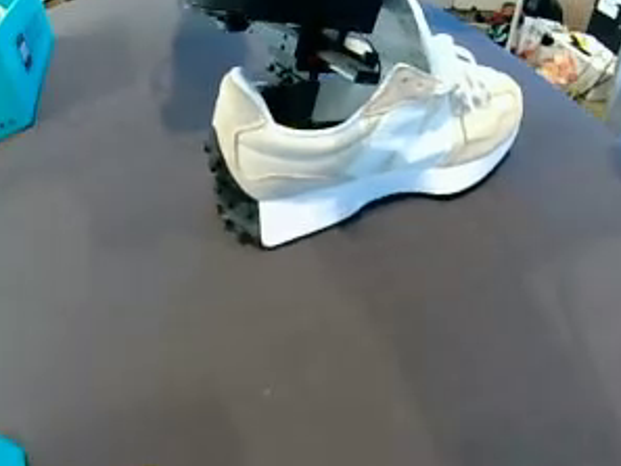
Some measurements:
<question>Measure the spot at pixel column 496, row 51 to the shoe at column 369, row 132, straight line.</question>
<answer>415 mm</answer>
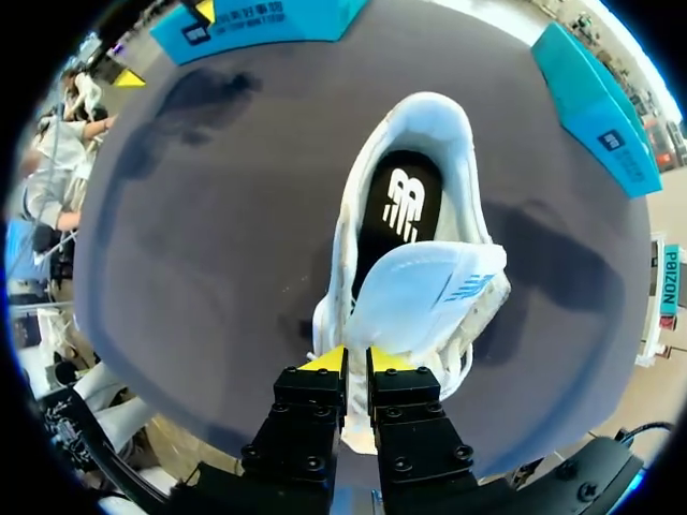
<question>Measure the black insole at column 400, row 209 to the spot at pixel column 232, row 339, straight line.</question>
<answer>212 mm</answer>
